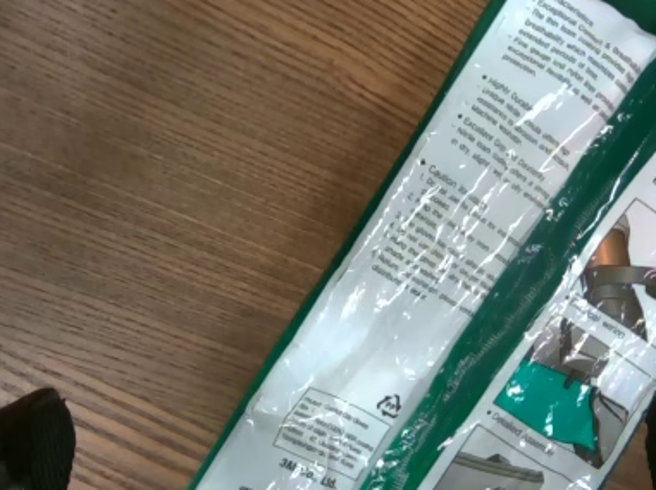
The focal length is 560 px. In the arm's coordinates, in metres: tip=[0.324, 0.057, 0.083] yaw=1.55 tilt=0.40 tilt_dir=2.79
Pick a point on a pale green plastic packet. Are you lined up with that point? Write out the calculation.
Pale green plastic packet: pixel (631, 131)
Going straight down, the gripper lands at: (324, 305)
Offset right in the picture ≈ 0.103 m
Offset up in the picture ≈ 0.057 m
Picture right, in the arm's axes = (cos(yaw), sin(yaw)) = (cos(1.55), sin(1.55)) = (0.021, 1.000)
Picture up, in the arm's axes = (-sin(yaw), cos(yaw)) = (-1.000, 0.021)
Move = offset right · picture right + offset up · picture up = 0.103 · (0.021, 1.000) + 0.057 · (-1.000, 0.021) = (-0.055, 0.104) m
Target = tip + move = (0.324, 0.057) + (-0.055, 0.104) = (0.269, 0.161) m
Length of the move = √((-0.055)² + 0.104²) = 0.118 m
Lined up (within 0.02 m)? 0.118 ≥ 0.02, so no
